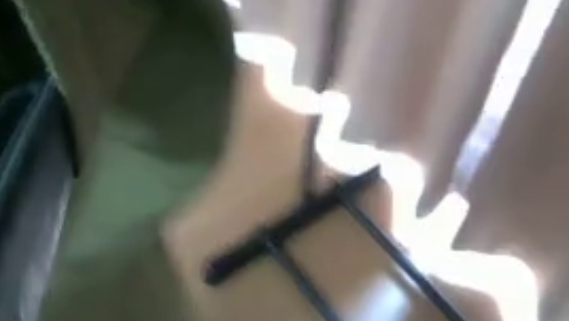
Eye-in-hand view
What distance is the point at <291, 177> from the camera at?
1210 millimetres.

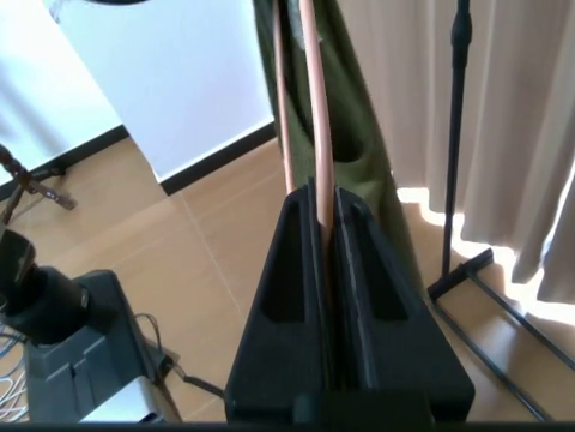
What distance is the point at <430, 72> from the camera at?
942 millimetres.

